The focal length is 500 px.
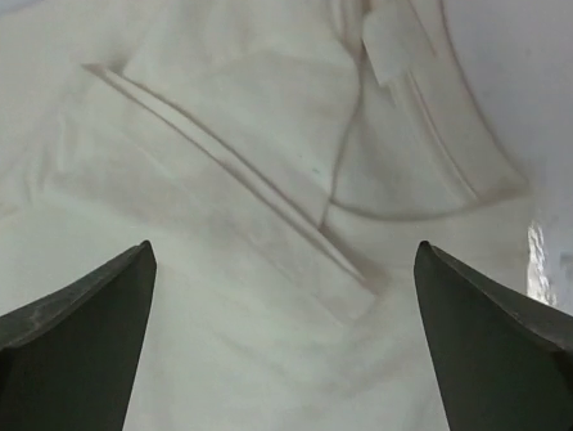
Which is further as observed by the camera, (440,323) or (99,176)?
(99,176)

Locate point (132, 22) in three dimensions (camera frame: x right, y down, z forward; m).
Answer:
(-0.082, -0.103, 0.263)

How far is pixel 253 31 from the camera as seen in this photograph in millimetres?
241

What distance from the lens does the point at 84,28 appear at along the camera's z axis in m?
0.274

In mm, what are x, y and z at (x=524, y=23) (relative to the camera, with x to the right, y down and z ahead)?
(98, -79, 201)

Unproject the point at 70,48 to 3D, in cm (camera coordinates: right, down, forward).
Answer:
(-12.3, -9.5, 27.9)

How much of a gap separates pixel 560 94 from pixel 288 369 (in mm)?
174

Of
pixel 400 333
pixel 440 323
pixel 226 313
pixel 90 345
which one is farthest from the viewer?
pixel 226 313

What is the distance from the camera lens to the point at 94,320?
4.17 inches

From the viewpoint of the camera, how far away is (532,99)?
0.664 ft

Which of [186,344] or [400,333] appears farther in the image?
[186,344]

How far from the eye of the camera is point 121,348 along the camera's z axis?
0.402ft

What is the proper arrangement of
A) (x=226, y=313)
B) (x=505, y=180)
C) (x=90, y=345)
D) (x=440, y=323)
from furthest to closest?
(x=226, y=313) → (x=505, y=180) → (x=440, y=323) → (x=90, y=345)

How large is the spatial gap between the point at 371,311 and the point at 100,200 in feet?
0.522

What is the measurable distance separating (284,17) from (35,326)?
0.623 ft

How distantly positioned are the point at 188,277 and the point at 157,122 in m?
0.083

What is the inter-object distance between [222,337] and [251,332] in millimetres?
16

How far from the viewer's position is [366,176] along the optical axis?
0.749 ft

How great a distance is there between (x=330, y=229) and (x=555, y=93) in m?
0.111

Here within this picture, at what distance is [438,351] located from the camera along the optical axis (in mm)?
131

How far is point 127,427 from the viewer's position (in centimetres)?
28.6

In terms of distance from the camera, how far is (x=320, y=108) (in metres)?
0.233
